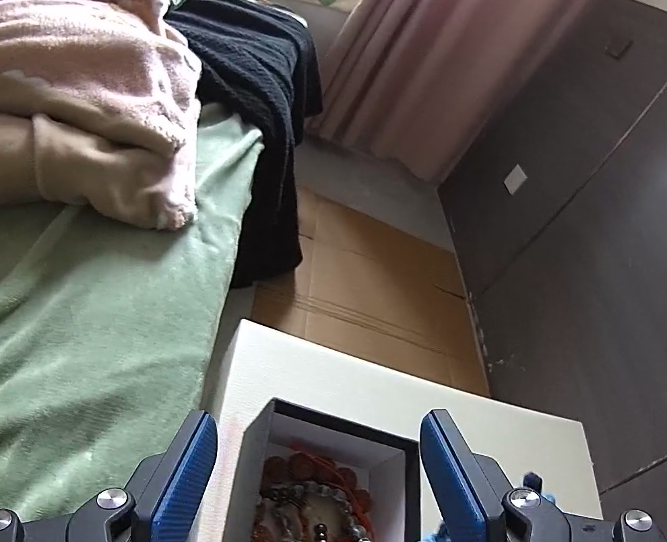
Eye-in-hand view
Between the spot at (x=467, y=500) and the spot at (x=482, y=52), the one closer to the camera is the spot at (x=467, y=500).
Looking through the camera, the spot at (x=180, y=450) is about 3 inches away.
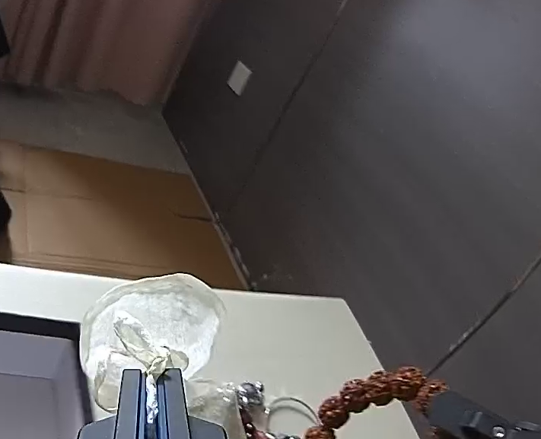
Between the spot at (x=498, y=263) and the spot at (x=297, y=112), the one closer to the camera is the spot at (x=498, y=263).
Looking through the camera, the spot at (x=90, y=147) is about 53 inches away.
